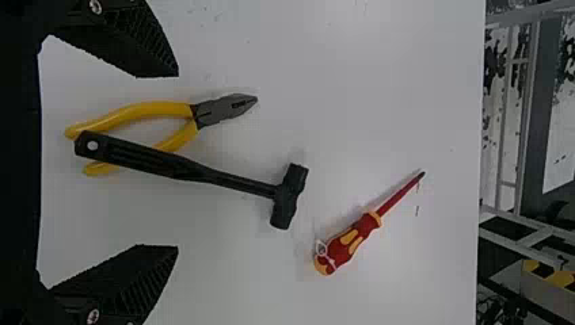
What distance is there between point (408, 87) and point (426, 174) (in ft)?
0.422

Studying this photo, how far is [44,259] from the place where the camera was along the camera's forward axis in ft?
0.802

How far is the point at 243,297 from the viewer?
33.2 cm

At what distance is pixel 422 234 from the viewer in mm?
440

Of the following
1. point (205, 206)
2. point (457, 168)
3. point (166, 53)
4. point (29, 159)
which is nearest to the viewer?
point (29, 159)

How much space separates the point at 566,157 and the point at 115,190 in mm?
2804

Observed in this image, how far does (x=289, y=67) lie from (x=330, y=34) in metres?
0.060

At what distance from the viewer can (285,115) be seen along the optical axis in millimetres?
310

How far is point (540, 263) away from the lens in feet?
6.662

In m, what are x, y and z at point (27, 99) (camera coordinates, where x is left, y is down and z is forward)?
(0.087, -0.021, 0.097)

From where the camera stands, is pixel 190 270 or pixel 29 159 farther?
pixel 190 270

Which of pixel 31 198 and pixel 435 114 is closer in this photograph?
pixel 31 198

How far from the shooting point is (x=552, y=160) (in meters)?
2.005

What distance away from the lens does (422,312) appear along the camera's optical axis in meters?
0.477

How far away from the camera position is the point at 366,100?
0.350 m

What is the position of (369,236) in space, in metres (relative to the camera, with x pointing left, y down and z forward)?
(-0.110, 0.101, 0.395)

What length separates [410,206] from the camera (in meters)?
0.417

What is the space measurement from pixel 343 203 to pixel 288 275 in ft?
0.361

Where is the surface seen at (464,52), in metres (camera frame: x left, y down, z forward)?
(-0.243, -0.150, 0.401)

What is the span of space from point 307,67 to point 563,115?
2.461 m

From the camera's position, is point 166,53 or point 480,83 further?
point 480,83

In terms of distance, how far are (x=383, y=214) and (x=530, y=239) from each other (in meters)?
1.390

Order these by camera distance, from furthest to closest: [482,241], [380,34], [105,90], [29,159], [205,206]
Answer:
[482,241] → [380,34] → [205,206] → [105,90] → [29,159]
